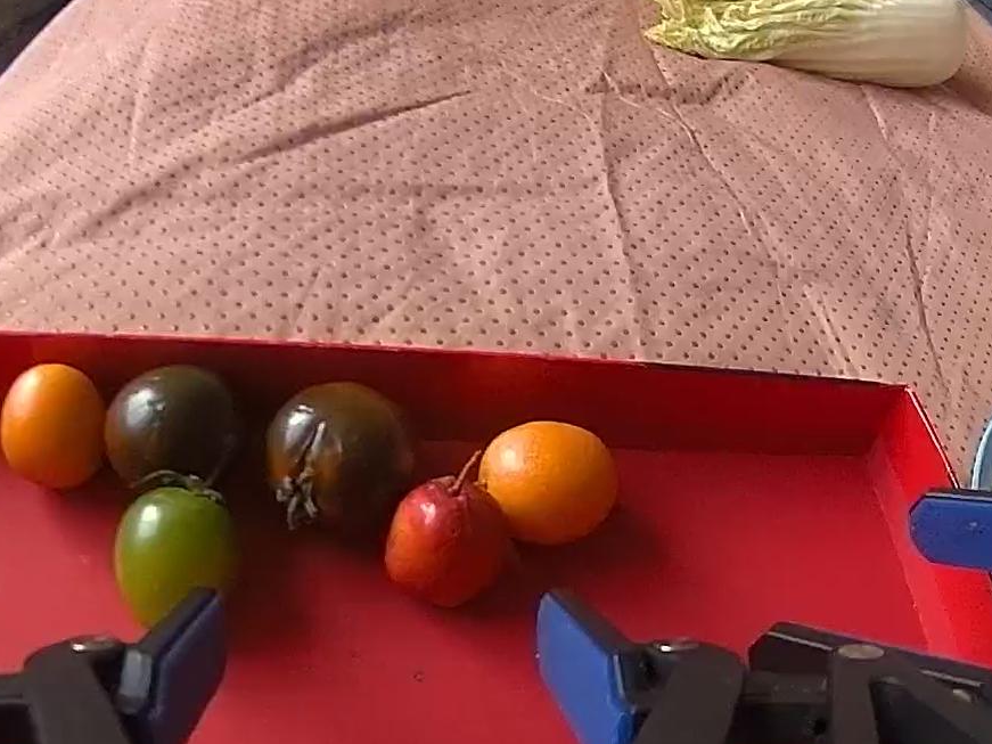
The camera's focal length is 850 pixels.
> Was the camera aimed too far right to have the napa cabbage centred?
No.
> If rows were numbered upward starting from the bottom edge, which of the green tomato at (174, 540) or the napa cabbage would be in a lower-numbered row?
The green tomato.
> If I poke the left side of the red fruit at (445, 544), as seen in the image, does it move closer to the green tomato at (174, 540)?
No.
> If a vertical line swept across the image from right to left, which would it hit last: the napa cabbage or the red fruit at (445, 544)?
The red fruit.
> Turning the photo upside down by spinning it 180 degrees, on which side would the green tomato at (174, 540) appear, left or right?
Right.
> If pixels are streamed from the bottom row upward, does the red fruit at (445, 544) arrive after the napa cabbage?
No.
